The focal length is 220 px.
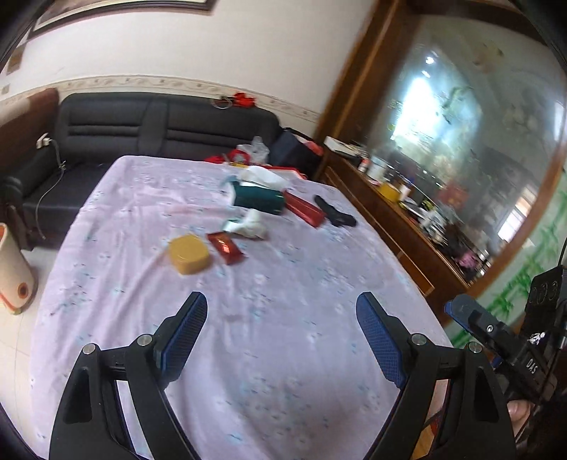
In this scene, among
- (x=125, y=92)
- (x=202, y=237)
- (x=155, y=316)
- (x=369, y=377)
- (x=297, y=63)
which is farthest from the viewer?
(x=297, y=63)

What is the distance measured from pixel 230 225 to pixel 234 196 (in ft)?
0.34

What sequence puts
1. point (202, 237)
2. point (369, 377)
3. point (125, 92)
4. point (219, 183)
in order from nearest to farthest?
1. point (369, 377)
2. point (202, 237)
3. point (219, 183)
4. point (125, 92)

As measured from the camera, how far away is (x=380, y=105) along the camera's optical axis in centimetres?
112.9

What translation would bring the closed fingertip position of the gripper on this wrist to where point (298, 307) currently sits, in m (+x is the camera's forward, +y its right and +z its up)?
(0.263, 0.032, -0.099)

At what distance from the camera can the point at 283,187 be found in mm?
591

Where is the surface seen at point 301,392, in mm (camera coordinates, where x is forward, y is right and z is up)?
(263, 29, -234)

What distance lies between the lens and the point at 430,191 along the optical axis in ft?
2.83

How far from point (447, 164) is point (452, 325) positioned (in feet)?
2.42

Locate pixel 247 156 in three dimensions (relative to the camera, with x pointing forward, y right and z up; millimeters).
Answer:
(1321, -219, 511)

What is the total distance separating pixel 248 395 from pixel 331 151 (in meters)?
1.43

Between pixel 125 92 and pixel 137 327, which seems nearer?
pixel 137 327

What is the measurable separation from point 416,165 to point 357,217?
519 mm

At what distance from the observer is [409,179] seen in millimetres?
976

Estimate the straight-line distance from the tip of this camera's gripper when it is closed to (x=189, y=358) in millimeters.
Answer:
221

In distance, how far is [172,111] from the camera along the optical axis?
115.3 centimetres

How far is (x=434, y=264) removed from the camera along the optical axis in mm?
686

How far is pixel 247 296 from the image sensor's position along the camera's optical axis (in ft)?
1.22

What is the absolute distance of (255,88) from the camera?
142.9 centimetres

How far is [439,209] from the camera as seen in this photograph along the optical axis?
0.82m

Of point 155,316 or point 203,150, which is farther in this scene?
point 203,150

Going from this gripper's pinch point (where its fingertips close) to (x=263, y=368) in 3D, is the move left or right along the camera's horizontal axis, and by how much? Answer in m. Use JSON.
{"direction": "left", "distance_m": 0.028}

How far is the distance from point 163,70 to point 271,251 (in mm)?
1639

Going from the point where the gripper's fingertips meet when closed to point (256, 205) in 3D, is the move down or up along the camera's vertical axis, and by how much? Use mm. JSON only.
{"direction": "up", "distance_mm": 115}

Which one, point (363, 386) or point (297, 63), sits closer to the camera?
point (363, 386)

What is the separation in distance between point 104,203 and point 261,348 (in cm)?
46.9

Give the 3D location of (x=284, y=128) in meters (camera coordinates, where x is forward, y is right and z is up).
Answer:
(1.458, 0.020, 0.781)
